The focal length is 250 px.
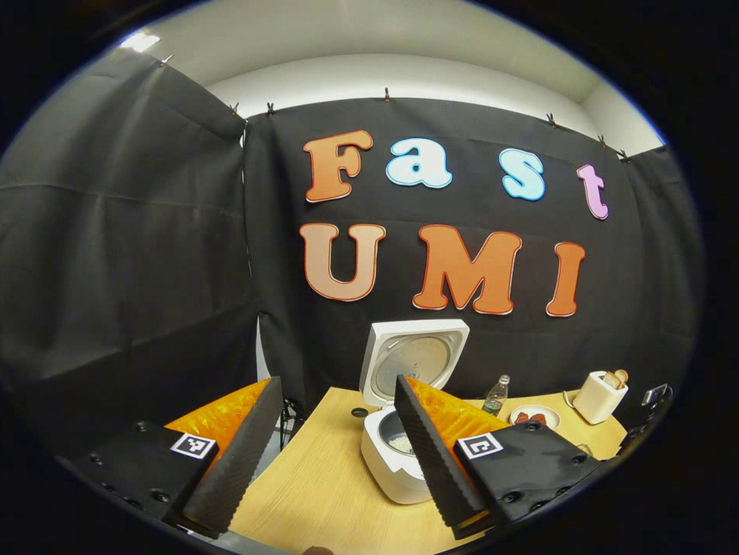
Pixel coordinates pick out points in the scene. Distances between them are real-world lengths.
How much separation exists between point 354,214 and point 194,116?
0.78 m

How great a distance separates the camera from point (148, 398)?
37.7 cm

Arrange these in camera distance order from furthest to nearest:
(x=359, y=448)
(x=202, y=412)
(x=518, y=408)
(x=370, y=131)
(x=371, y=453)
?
1. (x=370, y=131)
2. (x=518, y=408)
3. (x=359, y=448)
4. (x=371, y=453)
5. (x=202, y=412)

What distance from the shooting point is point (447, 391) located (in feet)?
2.75

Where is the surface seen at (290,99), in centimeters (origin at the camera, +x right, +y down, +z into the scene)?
(-34.2, -100.6, 86.2)

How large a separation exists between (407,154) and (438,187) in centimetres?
18.5

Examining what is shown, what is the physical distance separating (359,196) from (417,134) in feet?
1.22

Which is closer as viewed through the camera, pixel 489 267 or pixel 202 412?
pixel 202 412

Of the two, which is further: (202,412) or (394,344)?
(394,344)

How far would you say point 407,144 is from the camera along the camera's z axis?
0.80 m

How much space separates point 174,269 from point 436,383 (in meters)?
0.81

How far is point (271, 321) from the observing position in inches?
39.44

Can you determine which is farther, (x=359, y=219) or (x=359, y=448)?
(x=359, y=219)

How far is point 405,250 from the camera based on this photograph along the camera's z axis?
2.739 feet

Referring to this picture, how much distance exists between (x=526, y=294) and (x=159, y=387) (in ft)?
3.99

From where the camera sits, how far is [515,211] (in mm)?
744

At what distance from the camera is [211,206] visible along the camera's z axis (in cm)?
73.0

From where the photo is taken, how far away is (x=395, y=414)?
0.50m

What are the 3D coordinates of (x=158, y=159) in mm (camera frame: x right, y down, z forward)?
(-609, -417, 448)

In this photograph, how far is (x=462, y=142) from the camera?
29.75 inches

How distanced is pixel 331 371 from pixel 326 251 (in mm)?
571

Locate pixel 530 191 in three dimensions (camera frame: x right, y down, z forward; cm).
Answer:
(61.2, -35.6, 72.4)

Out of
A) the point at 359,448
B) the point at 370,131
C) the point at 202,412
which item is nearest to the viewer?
the point at 202,412
